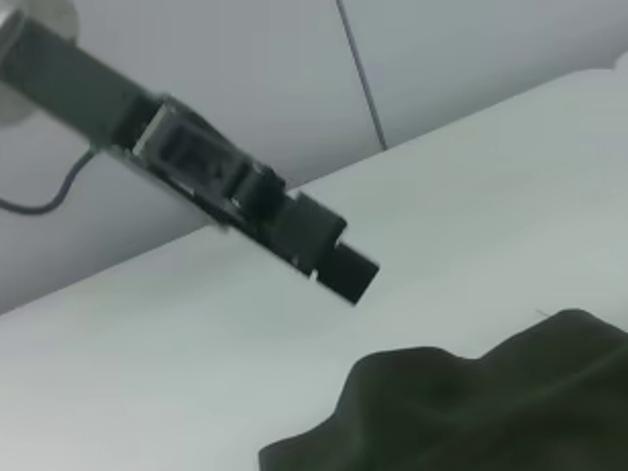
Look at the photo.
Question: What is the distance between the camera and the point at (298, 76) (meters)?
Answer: 0.823 meters

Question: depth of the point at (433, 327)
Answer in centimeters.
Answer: 60.3 centimeters

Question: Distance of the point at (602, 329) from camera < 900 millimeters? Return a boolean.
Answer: true

